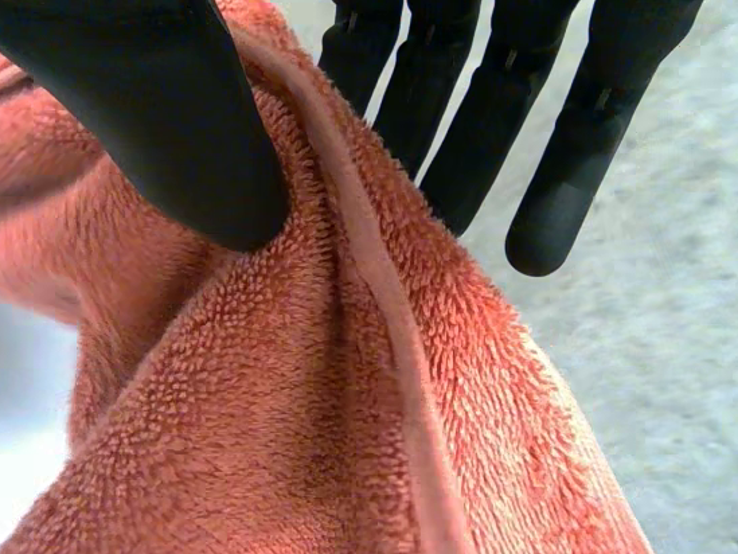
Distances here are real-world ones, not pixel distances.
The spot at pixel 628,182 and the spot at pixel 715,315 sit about 16.5 centimeters from each other.
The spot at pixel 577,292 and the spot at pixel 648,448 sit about 17.9 centimeters from each other.
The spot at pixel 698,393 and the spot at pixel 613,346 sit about 9.1 centimeters from each other.
